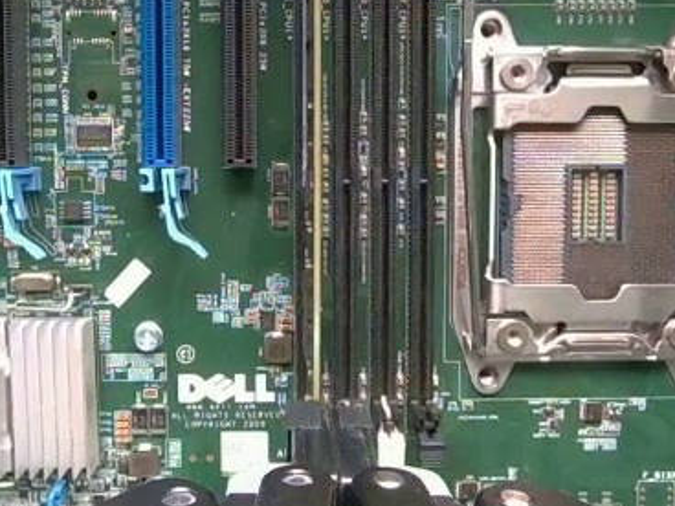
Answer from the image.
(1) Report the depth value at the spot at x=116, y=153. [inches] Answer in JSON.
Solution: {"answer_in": 7.4}
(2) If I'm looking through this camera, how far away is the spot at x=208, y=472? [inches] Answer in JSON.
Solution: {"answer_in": 7.9}
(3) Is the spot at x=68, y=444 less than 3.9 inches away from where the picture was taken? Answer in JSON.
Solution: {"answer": false}
